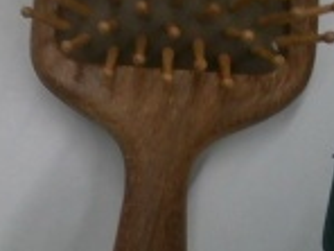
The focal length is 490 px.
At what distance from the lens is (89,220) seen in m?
0.145

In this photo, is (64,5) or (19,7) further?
(19,7)

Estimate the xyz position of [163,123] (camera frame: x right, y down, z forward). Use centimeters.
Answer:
(-0.2, -0.1, 13.8)

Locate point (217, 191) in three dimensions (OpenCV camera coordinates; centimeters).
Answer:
(1.4, 1.9, 15.1)

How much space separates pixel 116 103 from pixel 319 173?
63 millimetres

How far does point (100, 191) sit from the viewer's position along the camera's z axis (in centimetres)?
14.8

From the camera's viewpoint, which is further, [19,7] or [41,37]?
[19,7]

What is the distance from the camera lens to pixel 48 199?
0.146 meters

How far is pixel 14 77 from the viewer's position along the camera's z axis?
0.506 ft

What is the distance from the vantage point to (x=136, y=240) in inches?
5.05

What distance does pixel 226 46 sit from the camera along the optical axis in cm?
13.9

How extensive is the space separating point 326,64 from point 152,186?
0.227ft

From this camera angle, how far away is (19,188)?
0.145 metres

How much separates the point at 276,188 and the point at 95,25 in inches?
2.78

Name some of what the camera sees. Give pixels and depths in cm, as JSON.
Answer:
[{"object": "brush", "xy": [170, 73], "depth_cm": 13.0}]

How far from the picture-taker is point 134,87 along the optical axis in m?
0.140

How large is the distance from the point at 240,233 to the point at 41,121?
0.069 meters
